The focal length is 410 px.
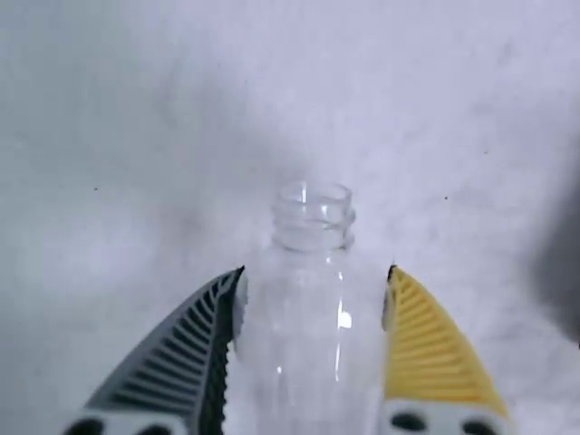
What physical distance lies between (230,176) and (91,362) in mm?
92

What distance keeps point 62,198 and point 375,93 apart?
0.409 ft

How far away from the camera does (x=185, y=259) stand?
0.158 m

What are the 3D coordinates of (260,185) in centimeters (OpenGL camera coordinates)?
(-1.2, 1.3, -15.6)

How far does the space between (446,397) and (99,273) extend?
0.429 feet

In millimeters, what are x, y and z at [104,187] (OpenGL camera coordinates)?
(-71, 12, -155)

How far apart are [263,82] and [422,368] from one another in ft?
0.368

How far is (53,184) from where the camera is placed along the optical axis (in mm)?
155

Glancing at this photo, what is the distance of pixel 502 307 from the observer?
0.161m

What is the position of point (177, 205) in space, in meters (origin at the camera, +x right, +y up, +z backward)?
(-0.044, 0.005, -0.156)

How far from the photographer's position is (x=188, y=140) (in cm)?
15.4

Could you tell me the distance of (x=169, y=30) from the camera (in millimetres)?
150

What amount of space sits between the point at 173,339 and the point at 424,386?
5.6 cm

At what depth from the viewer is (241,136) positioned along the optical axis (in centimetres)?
15.4

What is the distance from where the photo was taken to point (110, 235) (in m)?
0.157

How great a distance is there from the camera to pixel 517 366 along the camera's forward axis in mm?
164

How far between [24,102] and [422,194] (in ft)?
0.501

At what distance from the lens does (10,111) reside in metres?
0.151
